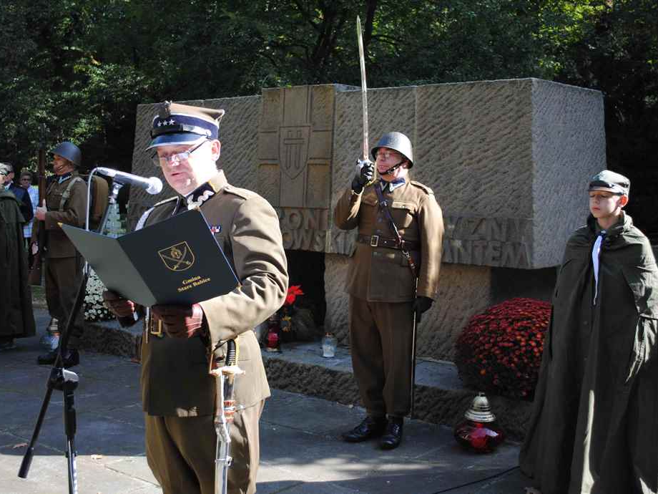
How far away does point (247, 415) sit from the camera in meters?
3.03

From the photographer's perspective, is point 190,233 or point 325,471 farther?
point 325,471

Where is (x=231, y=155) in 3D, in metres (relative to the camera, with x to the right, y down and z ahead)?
(-0.91, -0.85, 8.01)

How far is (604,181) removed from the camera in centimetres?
443

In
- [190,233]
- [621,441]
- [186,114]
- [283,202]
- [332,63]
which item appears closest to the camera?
[190,233]

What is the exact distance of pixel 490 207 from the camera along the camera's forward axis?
6185mm

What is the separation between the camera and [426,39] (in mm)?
15933

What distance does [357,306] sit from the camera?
5.80 metres

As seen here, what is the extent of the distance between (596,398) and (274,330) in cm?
326

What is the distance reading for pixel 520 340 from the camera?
541 cm

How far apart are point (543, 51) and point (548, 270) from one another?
9.86 meters

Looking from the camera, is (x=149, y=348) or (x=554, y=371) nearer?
(x=149, y=348)

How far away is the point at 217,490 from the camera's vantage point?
2.75 metres

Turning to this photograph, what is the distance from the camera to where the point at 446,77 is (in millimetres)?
15046

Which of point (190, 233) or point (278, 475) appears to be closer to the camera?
point (190, 233)

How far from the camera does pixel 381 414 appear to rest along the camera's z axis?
224 inches

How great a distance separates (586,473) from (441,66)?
11.8 metres

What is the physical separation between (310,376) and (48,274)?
9.13ft

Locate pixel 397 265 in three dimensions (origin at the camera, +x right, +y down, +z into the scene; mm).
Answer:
(445, 119, 5595)

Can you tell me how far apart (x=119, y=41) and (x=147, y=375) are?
60.6 feet

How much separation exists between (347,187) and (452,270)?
102cm

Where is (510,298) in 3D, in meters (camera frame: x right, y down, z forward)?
(1.38, 0.40, 6.57)

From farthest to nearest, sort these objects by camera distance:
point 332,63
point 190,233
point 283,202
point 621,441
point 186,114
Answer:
point 332,63
point 283,202
point 621,441
point 186,114
point 190,233
